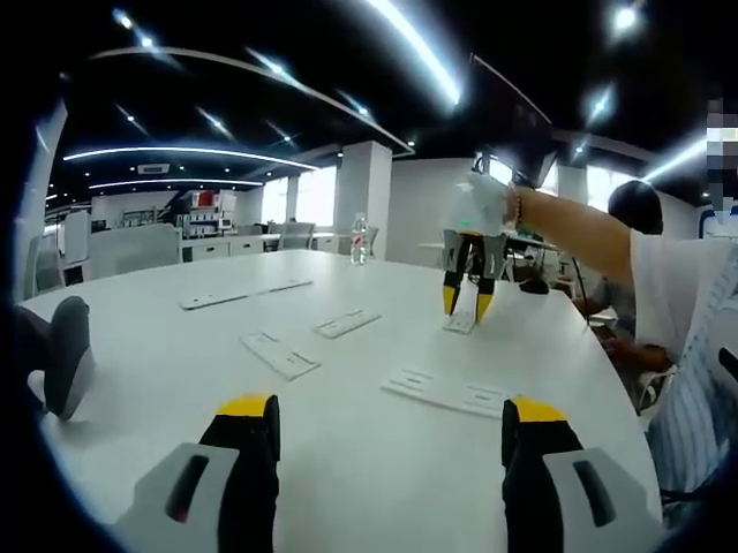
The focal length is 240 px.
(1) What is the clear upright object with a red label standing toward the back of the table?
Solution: A plastic bottle
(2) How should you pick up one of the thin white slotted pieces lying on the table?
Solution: Grip it gently by its edges
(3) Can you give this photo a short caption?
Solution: Gripping flat white pieces on an office table
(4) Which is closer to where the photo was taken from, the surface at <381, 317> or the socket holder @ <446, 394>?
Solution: socket holder @ <446, 394>
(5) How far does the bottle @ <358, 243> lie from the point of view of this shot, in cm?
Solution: 83.2
